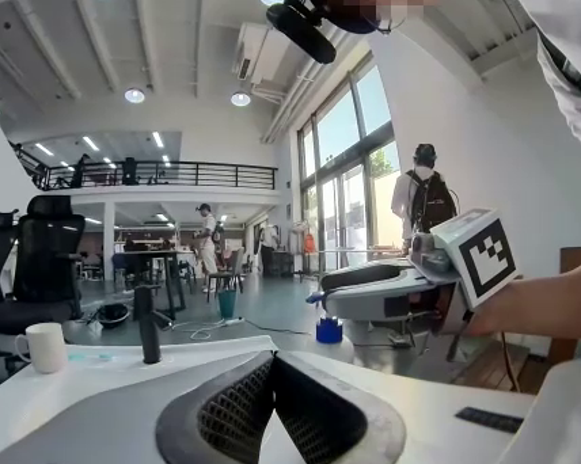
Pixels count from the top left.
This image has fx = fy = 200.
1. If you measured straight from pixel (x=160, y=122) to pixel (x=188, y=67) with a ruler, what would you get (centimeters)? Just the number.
191.9
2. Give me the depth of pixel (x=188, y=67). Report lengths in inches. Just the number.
192.9
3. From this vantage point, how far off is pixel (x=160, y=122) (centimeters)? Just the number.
542.5
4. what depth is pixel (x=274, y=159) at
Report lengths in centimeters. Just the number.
700.7
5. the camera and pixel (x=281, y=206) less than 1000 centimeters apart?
Yes.
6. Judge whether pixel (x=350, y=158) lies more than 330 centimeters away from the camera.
Yes.
